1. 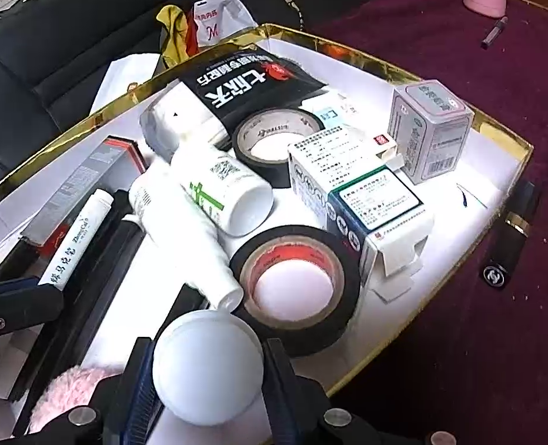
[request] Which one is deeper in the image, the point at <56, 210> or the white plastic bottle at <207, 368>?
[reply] The point at <56, 210>
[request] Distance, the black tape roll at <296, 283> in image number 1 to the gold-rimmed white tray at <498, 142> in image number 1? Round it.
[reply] 14 centimetres
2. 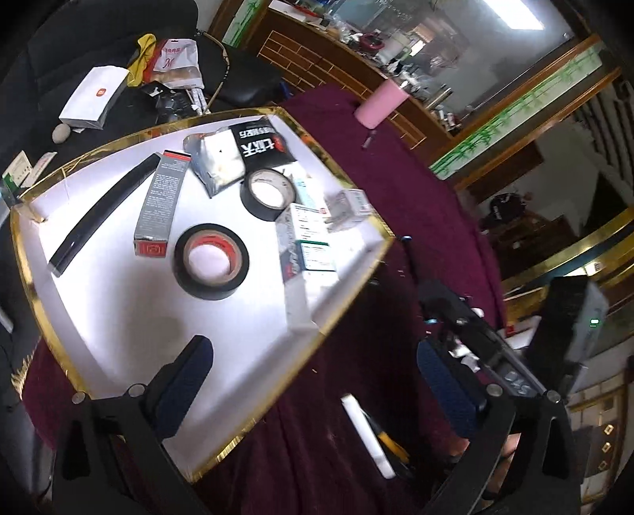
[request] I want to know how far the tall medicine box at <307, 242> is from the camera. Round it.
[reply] 21 centimetres
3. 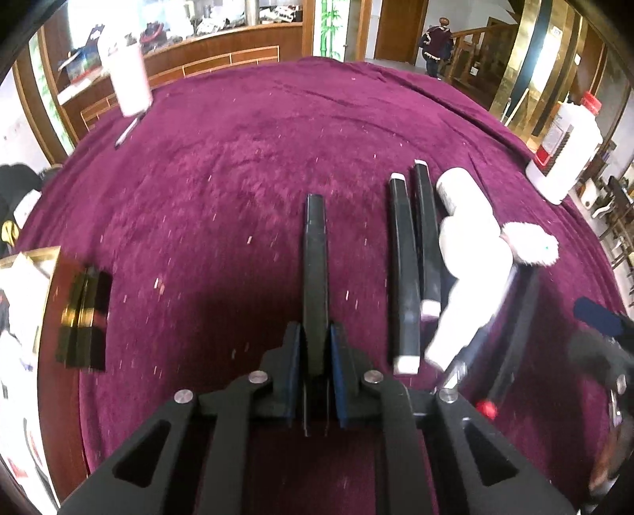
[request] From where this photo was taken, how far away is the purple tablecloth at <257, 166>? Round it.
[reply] 20 centimetres
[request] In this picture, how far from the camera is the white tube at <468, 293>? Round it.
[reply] 12 centimetres
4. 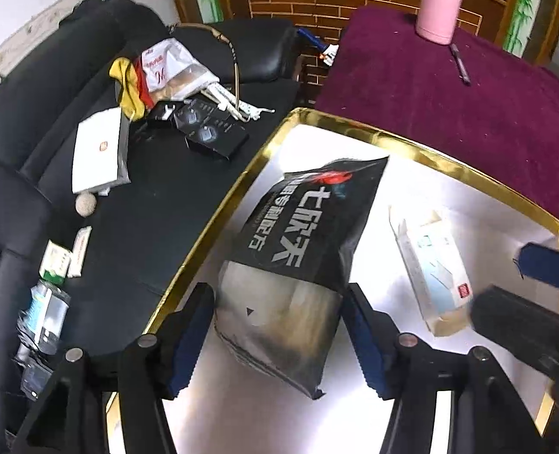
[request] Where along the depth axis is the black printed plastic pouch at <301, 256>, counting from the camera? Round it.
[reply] 11 centimetres
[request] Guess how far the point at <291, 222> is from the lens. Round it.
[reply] 12 centimetres
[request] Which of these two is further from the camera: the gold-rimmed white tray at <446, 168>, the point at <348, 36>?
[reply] The point at <348, 36>
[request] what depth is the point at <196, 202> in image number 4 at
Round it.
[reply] 61 centimetres
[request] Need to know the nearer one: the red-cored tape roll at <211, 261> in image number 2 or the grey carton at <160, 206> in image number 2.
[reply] The grey carton
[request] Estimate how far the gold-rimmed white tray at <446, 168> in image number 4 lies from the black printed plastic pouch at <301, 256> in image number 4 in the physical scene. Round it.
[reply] 13 centimetres
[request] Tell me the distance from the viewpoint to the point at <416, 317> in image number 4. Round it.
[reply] 14 centimetres
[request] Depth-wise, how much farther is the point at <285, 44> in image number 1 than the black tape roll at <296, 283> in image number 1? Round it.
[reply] 10 centimetres
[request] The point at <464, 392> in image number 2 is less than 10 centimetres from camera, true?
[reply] Yep
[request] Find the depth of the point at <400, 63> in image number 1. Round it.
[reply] 30 centimetres
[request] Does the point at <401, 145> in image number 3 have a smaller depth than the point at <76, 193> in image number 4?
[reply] Yep
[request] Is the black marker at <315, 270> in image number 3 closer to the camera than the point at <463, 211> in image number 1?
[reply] Yep
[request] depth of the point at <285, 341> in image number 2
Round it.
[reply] 20 centimetres
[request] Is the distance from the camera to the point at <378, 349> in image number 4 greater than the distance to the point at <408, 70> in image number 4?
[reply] Nope
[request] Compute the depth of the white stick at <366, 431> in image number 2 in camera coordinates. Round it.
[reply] 20 centimetres
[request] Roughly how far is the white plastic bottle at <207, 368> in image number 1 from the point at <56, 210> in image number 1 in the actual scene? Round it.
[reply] 16 centimetres
